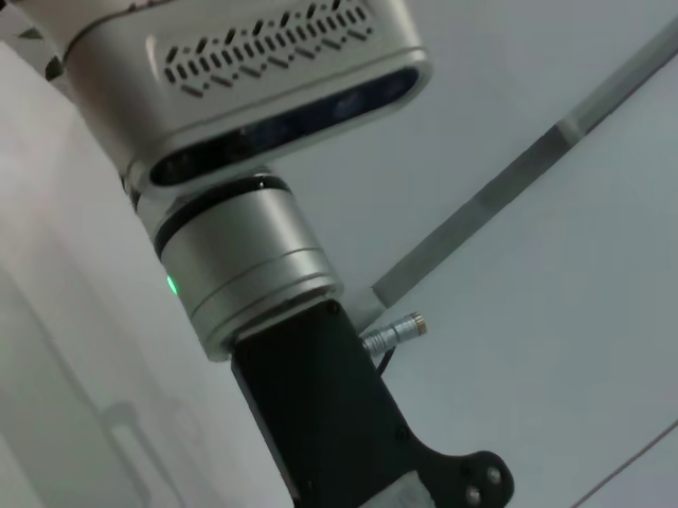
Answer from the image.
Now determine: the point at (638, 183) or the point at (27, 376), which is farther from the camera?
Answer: For the point at (638, 183) versus the point at (27, 376), the deeper object is the point at (638, 183).
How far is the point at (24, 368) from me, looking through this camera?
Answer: The z-distance from the camera to the point at (24, 368) is 24.0 cm.
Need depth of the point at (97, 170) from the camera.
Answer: Along the camera's viewing axis, the point at (97, 170) is 49.6 cm out.
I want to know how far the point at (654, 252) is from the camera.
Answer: Along the camera's viewing axis, the point at (654, 252) is 79.7 cm out.
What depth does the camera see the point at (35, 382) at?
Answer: The range from the camera to the point at (35, 382) is 23.9 cm.
